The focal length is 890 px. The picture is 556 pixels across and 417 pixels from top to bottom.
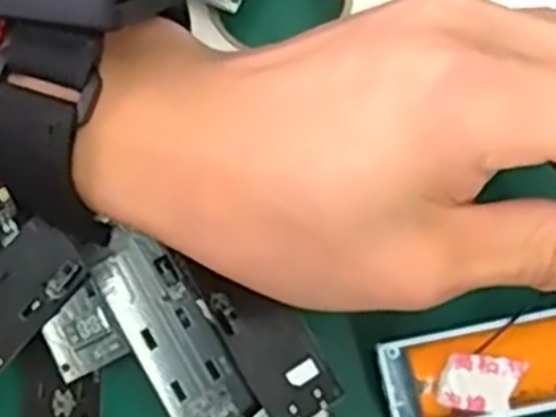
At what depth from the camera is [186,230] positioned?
215 millimetres

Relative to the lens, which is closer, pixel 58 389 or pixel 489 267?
pixel 489 267

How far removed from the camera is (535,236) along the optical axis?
20.9cm

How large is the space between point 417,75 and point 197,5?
0.380 ft

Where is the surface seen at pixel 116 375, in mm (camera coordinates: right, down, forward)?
(-49, 50, 273)

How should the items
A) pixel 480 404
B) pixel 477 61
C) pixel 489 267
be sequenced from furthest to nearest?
pixel 480 404
pixel 489 267
pixel 477 61

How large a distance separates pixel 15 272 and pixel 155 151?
3.04 inches

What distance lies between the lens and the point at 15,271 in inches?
10.36

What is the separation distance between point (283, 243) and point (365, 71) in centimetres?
4.3

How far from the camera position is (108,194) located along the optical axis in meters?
0.22

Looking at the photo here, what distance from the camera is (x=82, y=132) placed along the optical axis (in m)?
0.21

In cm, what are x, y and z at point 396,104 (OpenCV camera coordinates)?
(2.4, -2.1, 18.3)

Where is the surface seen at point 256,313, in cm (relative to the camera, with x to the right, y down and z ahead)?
(-0.7, 3.1, 26.9)

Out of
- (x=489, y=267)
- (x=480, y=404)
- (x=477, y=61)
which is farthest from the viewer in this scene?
(x=480, y=404)

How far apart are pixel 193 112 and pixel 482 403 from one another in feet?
0.38

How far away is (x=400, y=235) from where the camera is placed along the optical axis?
19.7cm

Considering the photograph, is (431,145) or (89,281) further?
(89,281)

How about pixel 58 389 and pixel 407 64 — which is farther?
pixel 58 389

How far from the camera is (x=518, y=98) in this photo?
180mm

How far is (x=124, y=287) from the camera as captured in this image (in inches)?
10.53

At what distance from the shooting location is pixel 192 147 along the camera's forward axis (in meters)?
0.21

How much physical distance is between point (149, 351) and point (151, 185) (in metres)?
0.07
